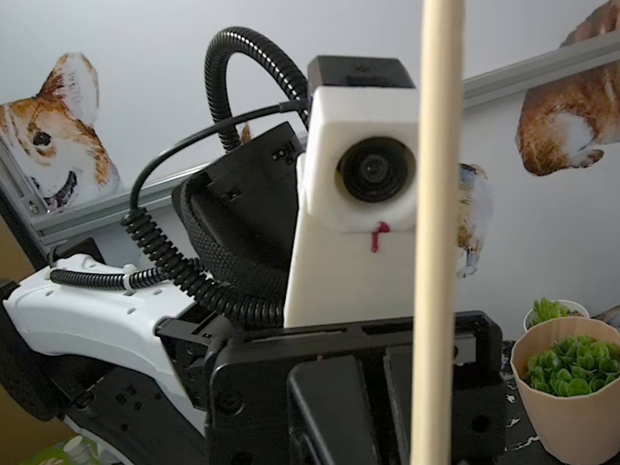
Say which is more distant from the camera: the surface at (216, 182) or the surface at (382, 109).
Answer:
That's the surface at (216, 182).
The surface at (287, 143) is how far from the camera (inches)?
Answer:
About 8.6 in from the camera.
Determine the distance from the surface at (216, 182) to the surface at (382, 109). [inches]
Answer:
Roughly 4.5 in.
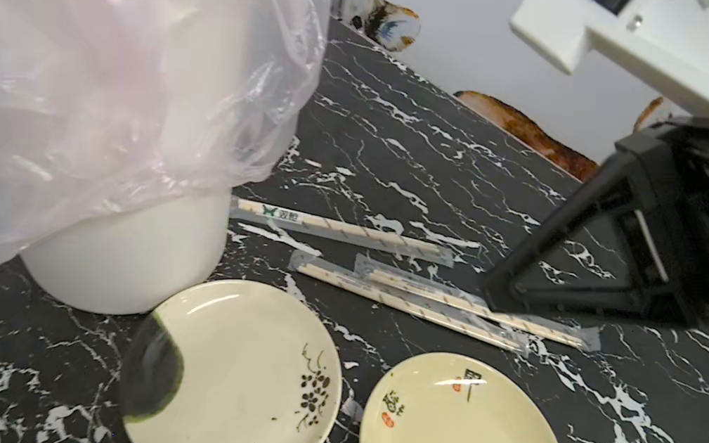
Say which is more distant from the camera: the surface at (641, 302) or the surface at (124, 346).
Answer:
That's the surface at (124, 346).
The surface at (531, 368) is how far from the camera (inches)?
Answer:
About 15.6 in from the camera.
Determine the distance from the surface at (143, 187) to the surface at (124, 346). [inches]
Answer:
Roughly 6.1 in.
